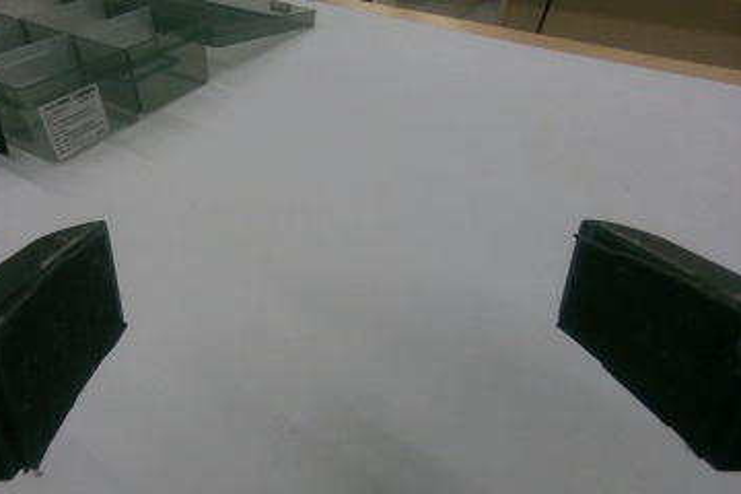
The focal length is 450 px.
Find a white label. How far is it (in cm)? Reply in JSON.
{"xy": [73, 114], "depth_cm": 22.7}
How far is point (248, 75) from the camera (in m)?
0.322
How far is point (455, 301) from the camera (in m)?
0.172
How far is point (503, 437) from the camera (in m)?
0.134
